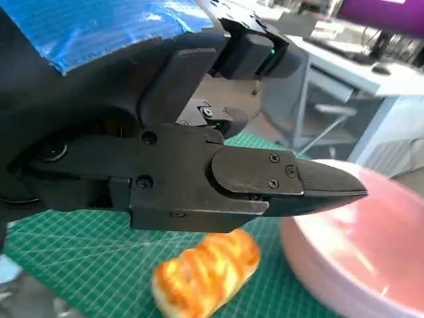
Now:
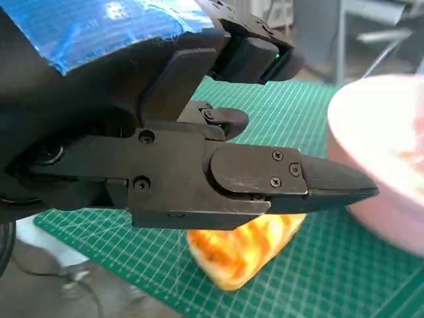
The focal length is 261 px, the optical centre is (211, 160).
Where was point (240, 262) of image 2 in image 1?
[197, 307]
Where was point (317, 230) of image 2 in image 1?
[263, 282]
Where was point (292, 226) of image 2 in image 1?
[244, 278]
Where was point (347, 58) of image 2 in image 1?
[305, 121]
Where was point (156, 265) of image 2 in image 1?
[116, 301]
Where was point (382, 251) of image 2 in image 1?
[313, 307]
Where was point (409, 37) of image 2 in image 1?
[354, 115]
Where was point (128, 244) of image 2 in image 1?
[91, 276]
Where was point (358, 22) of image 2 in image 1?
[316, 92]
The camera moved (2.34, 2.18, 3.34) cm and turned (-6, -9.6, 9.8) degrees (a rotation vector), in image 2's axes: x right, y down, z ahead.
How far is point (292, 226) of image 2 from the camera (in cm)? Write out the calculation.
In image 1: (244, 278)
Lens distortion: small
Corrected for the turn = (244, 278) rotated by (6, 9.6, -9.8) degrees = (305, 240)
Shift in y = 240 − 226 = 14 px
Pixels from centre = 240 − 160 = 80 px
Depth = (focal length × move down − pixels from centre × move ahead) ÷ shift = (261 × 2.18 − 80 × 3.34) ÷ 14 = (568.98 − 267.2) ÷ 14 = 301.78 ÷ 14 = 21.6 cm
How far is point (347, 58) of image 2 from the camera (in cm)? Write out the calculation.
In image 1: (305, 121)
Lens distortion: small
Corrected for the turn = (305, 121) rotated by (6, 9.6, -9.8) degrees = (350, 67)
Shift in y = 67 − 58 = 9 px, too small to triangulate
Estimated depth ≈ 92.6 cm
